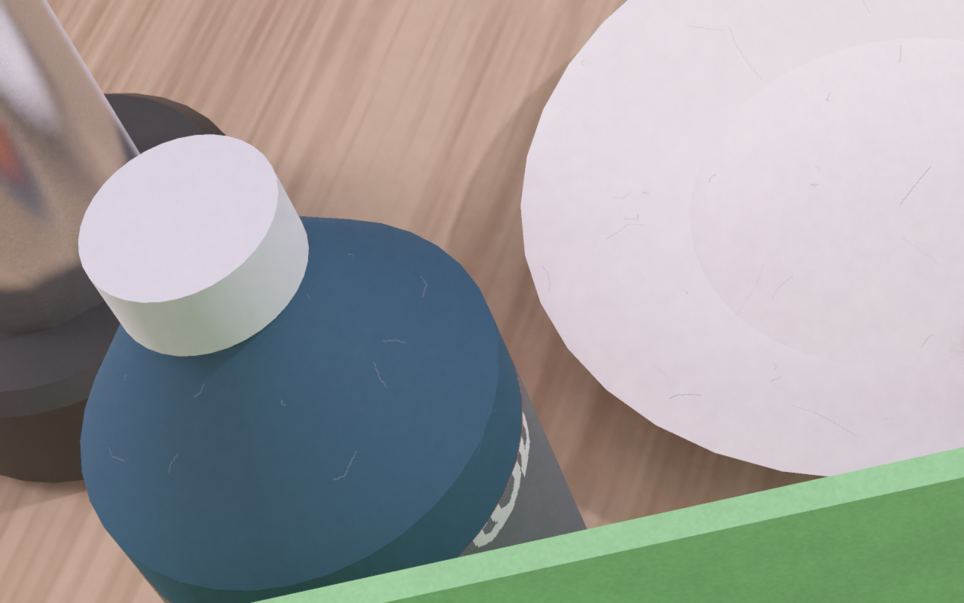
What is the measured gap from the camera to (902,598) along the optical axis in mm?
279

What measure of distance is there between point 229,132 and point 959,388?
0.20 m

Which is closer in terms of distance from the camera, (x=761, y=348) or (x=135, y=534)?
(x=135, y=534)

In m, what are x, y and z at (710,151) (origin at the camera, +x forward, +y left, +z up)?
(0.452, -0.052, 0.034)

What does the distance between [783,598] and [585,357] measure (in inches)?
5.46

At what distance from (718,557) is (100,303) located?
20.5 cm

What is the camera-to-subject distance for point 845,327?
41.4 cm

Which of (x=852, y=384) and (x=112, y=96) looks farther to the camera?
(x=112, y=96)

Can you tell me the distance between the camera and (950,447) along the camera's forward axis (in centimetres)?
37.7

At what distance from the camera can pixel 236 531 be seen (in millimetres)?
291

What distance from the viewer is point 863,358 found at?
16.10 inches

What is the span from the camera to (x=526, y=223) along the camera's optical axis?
1.429ft

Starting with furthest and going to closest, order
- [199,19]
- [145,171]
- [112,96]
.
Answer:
[199,19] → [112,96] → [145,171]

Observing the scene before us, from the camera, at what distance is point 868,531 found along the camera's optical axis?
26.4 cm

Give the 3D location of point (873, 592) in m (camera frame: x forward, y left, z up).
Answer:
(0.277, -0.055, -0.041)

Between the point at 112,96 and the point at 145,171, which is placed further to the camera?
the point at 112,96

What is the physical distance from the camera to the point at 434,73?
49.7cm

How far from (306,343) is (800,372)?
15.1 centimetres

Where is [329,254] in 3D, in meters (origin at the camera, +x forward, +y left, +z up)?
(0.295, 0.023, 0.007)

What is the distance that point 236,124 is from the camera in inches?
19.87

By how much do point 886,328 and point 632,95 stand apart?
86 millimetres

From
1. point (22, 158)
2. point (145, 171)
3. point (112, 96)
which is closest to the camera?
point (145, 171)

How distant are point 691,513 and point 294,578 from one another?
0.209ft
